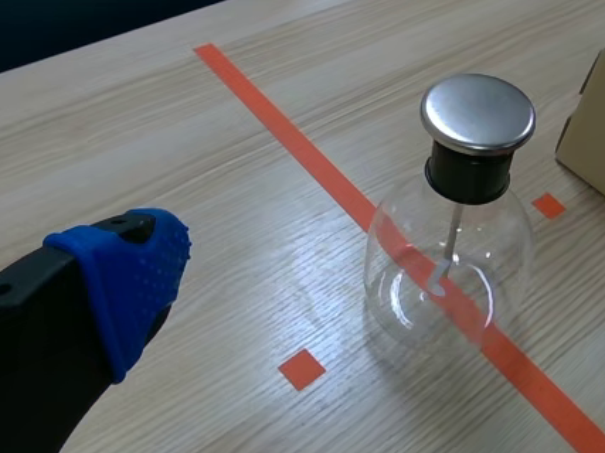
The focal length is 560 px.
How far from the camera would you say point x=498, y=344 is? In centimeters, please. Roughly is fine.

33 cm

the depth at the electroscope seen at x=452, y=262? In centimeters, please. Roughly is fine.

28 cm

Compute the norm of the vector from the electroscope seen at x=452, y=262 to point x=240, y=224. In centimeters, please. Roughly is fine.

17 cm

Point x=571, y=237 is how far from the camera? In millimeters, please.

375 mm

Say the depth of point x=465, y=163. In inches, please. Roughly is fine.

9 in

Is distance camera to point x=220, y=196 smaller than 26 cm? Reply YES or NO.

NO

